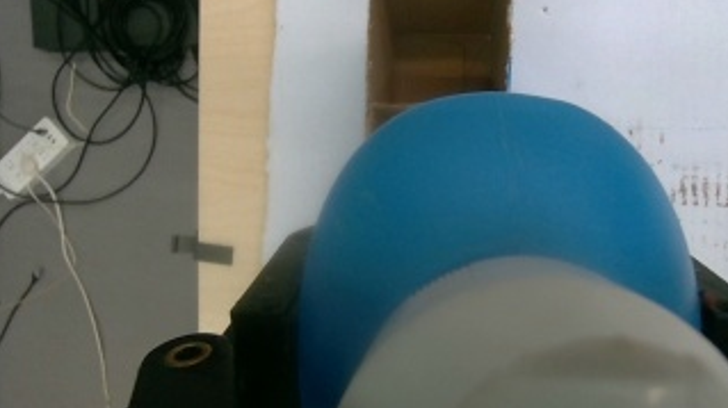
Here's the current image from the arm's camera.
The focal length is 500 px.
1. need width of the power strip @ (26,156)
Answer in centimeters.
11.3 cm
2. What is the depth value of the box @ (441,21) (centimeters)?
46.1 cm
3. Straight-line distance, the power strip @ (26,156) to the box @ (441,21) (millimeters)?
1369 mm
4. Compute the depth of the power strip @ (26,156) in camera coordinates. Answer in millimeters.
1308 mm
